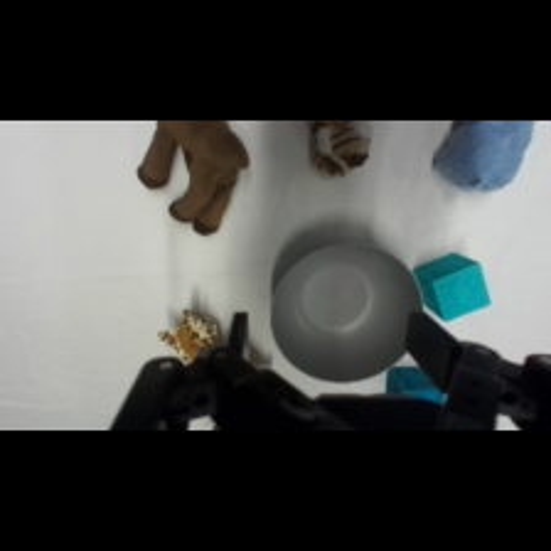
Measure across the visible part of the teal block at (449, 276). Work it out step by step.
Actual span ≈ 7.2 cm
Opposite edges: (443, 256), (461, 312)
Span in the image = √((461 - 443)² + (312 - 256)²) = 59 px
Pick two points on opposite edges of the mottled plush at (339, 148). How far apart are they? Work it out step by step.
Actual span ≈ 5.7 cm
Opposite edges: (311, 148), (367, 148)
Span in the image = 367 - 311 = 56 px
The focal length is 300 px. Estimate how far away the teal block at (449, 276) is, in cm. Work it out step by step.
Distance = focal length · actual span / span in the image = 300 · 7.2 / 59 = 36.6 cm
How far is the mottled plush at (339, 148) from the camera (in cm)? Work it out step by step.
Distance = focal length · actual span / span in the image = 300 · 5.7 / 56 = 30.5 cm
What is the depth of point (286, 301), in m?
0.376
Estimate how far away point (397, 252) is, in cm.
38.1
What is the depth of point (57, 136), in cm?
34.5
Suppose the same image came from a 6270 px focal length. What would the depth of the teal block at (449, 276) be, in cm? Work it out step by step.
Distance = focal length · actual span / span in the image = 6270 · 7.2 / 59 = 765.2 cm
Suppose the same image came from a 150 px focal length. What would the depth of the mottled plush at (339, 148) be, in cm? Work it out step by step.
Distance = focal length · actual span / span in the image = 150 · 5.7 / 56 = 15.3 cm
